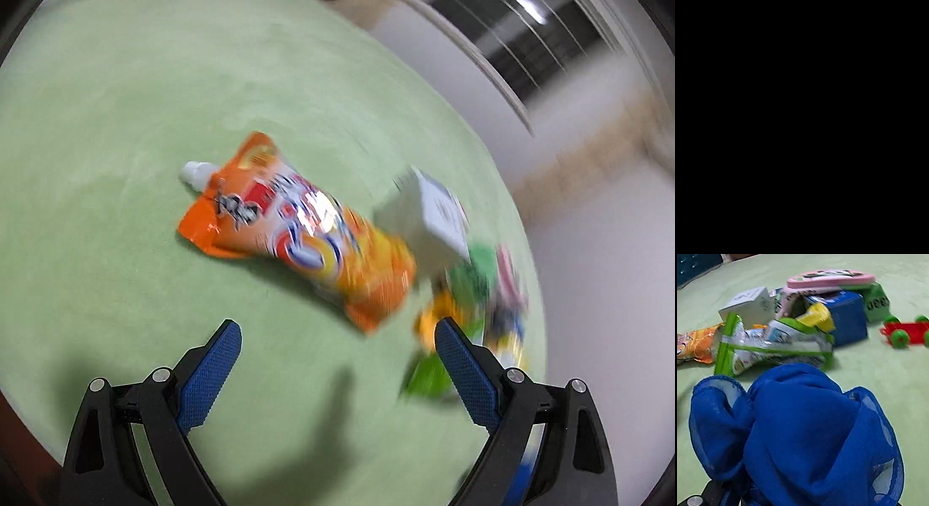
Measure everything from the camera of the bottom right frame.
**Question:** Need the farther of the white box at pixel (x=750, y=305) and the green-and-white wrapper at pixel (x=767, y=346) from the camera.
**Answer:** the white box

**Question:** distance from camera to the spot at pixel (x=926, y=277) (millimeters)?
**Answer:** approximately 349 mm

**Question:** How much distance separates the camera from the blue box at pixel (x=843, y=315) (millimeters)?
**Answer:** approximately 204 mm

**Question:** When you look at this photo, can you tell me which of the two, the pink case at pixel (x=828, y=277) or the orange pouch at pixel (x=691, y=346), is positioned farther away from the camera that took it?
**Answer:** the orange pouch

**Question:** What's the depth to the spot at pixel (x=799, y=295) (millimeters)?
**Answer:** approximately 229 mm

